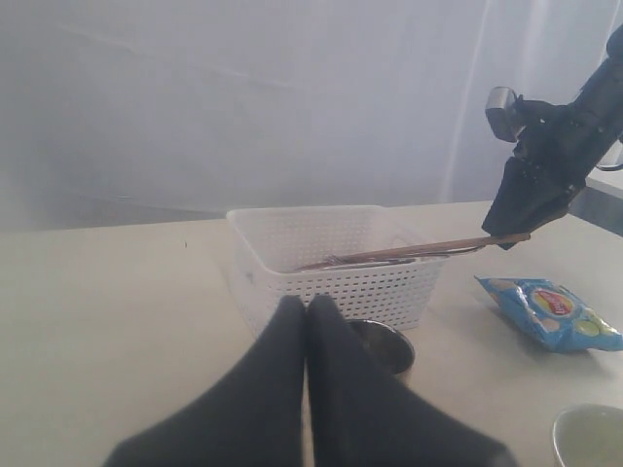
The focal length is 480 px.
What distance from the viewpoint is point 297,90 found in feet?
3.08

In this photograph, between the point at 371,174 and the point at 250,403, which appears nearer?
the point at 250,403

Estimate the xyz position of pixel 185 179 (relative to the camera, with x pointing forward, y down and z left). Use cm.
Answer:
(90.1, -6.1, 23.5)

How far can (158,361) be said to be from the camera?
42.7 cm

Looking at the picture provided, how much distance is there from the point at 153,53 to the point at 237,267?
461 millimetres

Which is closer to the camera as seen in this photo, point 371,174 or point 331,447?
point 331,447

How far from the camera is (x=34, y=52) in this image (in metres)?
0.71

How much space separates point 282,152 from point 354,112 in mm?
183

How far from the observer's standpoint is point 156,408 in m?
0.38

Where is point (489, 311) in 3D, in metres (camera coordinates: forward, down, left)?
(0.588, 0.122, -0.218)

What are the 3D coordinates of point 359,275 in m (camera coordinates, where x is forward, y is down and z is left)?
(0.462, 0.062, -0.047)

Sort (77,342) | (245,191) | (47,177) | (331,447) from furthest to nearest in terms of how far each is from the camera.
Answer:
(245,191) > (47,177) > (77,342) > (331,447)

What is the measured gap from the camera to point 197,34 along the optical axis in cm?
81.0

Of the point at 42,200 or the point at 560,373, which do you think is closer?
the point at 560,373

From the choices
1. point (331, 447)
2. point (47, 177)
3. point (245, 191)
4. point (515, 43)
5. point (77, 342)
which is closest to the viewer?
point (331, 447)

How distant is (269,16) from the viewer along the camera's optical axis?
2.803ft

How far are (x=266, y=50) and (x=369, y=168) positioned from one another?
1.217ft

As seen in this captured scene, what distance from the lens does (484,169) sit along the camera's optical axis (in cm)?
131.4

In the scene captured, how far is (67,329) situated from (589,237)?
863 millimetres

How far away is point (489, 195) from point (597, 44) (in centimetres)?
49.9

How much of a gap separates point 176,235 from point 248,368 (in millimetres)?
605

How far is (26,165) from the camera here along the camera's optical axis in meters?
0.77

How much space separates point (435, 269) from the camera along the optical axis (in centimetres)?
51.0
